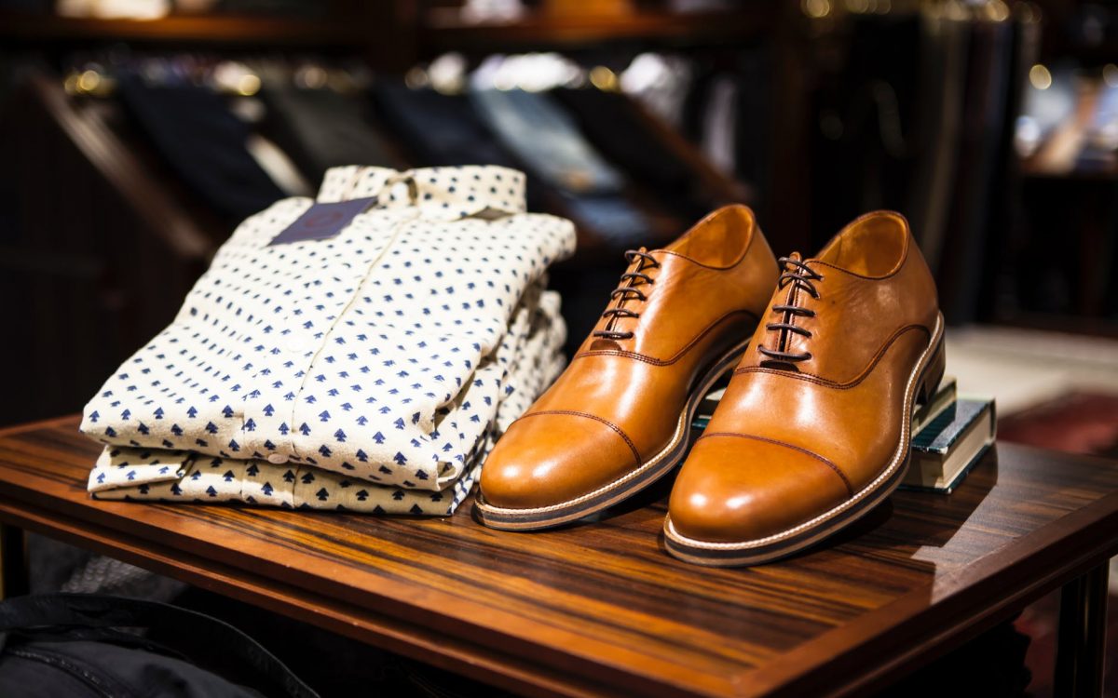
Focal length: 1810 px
further back: the brown leather oxford shoe at (815, 402) or the paper tag on shirt at (323, 220): the paper tag on shirt
distance from the pair of brown leather shoes at (768, 409) to the paper tag on shirt at (323, 220): 42.2 centimeters
spatial distance the stacked book at (932, 436) to the brown shoelace at (792, 311): 17.5 centimeters
the stacked book at (932, 436) distance to camera: 128.6 centimeters
the surface at (809, 557) distance from viewpoint: 113.7 centimeters
depth to the pair of brown leather shoes at (768, 409): 115.3 centimeters
depth to the brown shoelace at (792, 311): 118.4 centimeters
